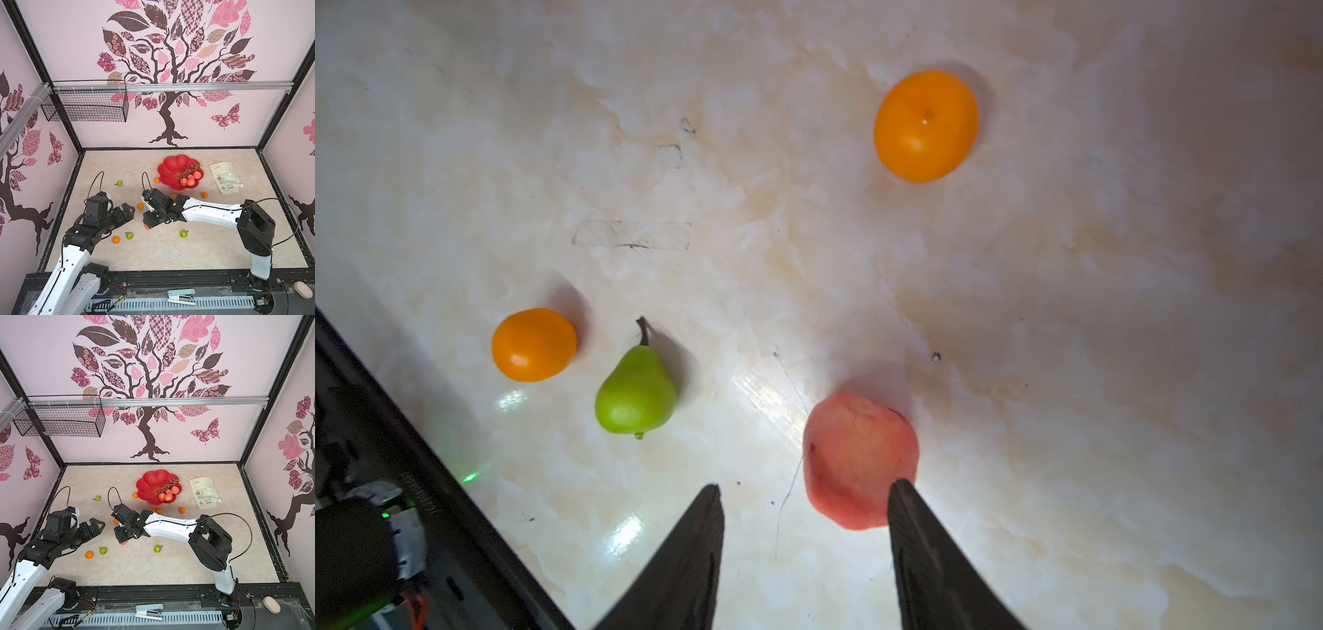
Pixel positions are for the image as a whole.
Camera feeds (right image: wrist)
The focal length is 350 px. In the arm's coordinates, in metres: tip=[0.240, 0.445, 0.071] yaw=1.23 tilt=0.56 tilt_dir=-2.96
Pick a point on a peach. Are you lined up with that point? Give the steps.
Peach: pixel (854, 452)
Where the gripper would land: (820, 468)
Offset right in the image ≈ 0.011 m
Offset up in the image ≈ 0.006 m
Image right, in the arm's axes = (cos(yaw), sin(yaw)) = (cos(1.23), sin(1.23)) = (0.334, 0.942)
Image up, in the arm's axes = (-sin(yaw), cos(yaw)) = (-0.942, 0.334)
Move = offset right * image right + offset up * image up = 0.011 * (0.334, 0.942) + 0.006 * (-0.942, 0.334) = (-0.002, 0.012) m
Goal = tip + move = (0.240, 0.445) + (-0.002, 0.012) = (0.238, 0.457) m
Length of the move = sqrt((-0.002)^2 + 0.012^2) = 0.012 m
Lined up (within 0.02 m)? 0.012 < 0.02, so yes
